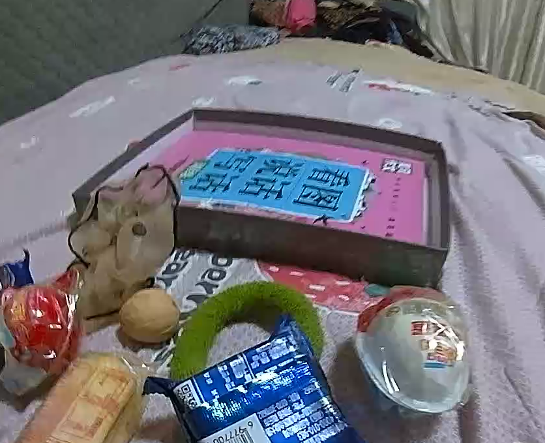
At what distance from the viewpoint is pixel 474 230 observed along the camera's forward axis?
1.016 feet

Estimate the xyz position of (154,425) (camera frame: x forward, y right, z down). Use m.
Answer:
(0.157, -0.056, 0.087)

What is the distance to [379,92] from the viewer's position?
0.672 meters

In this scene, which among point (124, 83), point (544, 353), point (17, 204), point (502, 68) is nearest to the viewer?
point (544, 353)

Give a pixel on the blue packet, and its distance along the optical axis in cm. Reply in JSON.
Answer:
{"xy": [263, 411], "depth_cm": 13.3}

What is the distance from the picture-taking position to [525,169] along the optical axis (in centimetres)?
43.9

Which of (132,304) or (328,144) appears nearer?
(132,304)

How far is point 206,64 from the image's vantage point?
88.6 cm

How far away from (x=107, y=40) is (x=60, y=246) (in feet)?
2.832

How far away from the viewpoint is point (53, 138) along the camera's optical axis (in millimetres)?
521

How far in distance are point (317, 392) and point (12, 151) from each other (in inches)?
22.00

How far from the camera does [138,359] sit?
19.9cm

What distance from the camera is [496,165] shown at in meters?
0.443

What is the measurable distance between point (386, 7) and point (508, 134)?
193.5 cm

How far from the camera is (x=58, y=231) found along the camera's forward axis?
1.059 ft

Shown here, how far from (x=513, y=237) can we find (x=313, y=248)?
18.5 cm

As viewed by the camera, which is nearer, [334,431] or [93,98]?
[334,431]

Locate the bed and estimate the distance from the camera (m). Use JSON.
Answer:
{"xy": [500, 216], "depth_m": 0.338}

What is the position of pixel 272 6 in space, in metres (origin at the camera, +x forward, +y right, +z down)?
(1.663, -0.037, -1.007)
